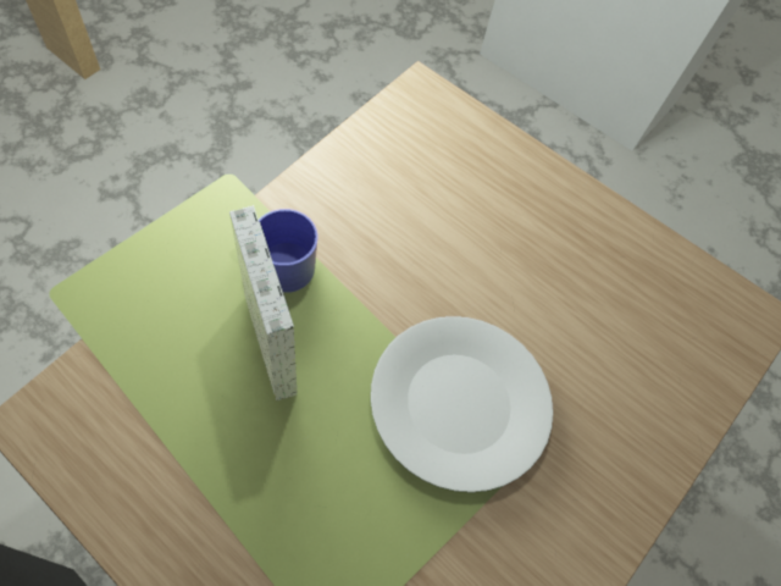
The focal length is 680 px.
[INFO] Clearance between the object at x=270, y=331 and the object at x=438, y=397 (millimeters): 104 millimeters
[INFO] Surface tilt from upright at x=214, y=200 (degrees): 90 deg
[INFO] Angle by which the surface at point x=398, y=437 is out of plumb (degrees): 69 deg
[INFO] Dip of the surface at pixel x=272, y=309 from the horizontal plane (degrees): 0 deg
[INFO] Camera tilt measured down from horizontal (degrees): 62 deg
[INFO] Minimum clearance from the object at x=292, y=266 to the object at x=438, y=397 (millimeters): 162 millimeters
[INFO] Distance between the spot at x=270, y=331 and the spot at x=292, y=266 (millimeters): 225 millimeters
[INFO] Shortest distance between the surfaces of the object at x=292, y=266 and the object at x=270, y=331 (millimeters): 7 millimeters
